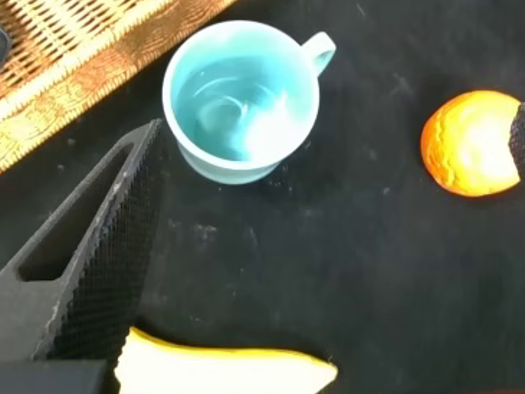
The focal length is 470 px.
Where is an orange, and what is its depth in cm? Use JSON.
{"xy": [469, 161], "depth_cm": 29.4}
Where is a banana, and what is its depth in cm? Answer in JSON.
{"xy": [169, 371], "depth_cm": 25.9}
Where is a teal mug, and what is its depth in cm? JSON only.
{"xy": [242, 89], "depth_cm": 31.6}
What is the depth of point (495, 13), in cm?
39.7
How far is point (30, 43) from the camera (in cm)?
30.4
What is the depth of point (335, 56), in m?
0.356
